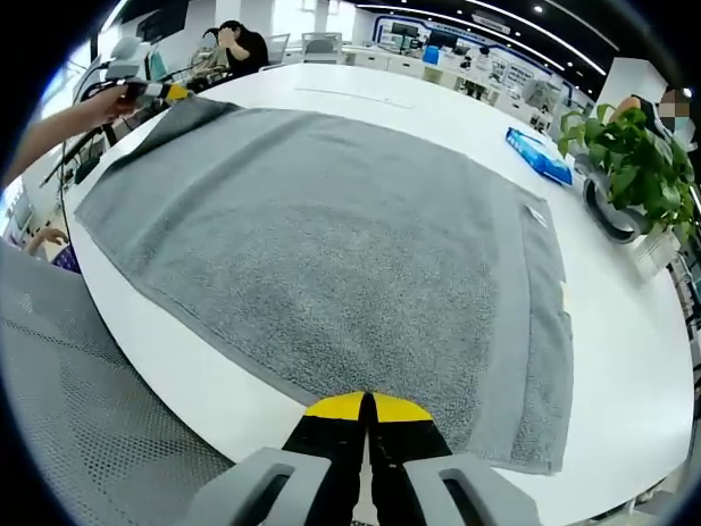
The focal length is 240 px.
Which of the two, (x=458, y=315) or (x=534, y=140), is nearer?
(x=458, y=315)

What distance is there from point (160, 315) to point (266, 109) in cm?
39.2

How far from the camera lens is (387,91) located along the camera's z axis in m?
0.51

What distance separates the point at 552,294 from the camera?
16.2cm

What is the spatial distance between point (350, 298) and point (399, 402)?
72mm

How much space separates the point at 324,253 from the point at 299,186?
0.08 metres

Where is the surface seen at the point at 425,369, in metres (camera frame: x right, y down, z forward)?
(0.042, 0.060, 0.121)

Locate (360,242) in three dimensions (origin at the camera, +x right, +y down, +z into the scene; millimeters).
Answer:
(7, -15, 172)

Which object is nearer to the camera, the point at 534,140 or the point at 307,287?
the point at 307,287

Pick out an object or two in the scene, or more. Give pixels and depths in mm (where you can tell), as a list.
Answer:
- blue packet [537,152]: 332 mm
- white table [624,367]
- grey towel [328,236]: 173 mm
- potted plant [622,161]

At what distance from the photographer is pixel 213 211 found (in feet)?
0.60

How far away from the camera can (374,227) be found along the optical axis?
18.3cm

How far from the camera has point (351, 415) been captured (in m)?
0.08

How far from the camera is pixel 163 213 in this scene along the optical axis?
0.18 meters

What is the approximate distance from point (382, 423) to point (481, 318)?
0.11m

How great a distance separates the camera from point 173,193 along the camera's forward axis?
20.1 centimetres

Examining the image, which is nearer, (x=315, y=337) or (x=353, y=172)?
(x=315, y=337)

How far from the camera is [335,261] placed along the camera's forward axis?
0.16 meters
